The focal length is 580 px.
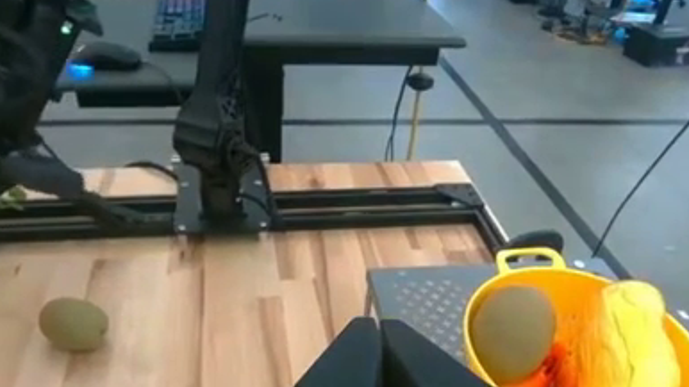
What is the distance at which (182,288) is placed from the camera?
699 mm

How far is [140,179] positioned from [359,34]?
489 mm

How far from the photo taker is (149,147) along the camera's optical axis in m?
2.728

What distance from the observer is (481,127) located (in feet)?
10.465

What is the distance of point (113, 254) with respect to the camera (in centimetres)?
74.0

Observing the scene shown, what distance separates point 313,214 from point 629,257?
188.5 centimetres

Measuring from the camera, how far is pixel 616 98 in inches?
144.52

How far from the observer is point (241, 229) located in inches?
30.79

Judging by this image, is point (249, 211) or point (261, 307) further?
point (249, 211)

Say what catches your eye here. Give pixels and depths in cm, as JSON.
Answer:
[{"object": "olive-brown fruit", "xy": [72, 325], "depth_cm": 58.1}]

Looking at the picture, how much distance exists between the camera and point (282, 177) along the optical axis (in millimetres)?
935

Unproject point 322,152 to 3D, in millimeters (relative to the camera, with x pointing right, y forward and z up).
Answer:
(-111, 2844, 194)

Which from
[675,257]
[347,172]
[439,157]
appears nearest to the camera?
[347,172]

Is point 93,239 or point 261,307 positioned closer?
point 261,307

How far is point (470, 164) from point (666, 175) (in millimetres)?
981

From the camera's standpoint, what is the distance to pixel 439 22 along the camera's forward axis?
121.9 centimetres

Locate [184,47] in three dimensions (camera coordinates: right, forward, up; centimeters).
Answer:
(-32.3, 118.9, 29.3)

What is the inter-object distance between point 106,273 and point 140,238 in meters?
0.078
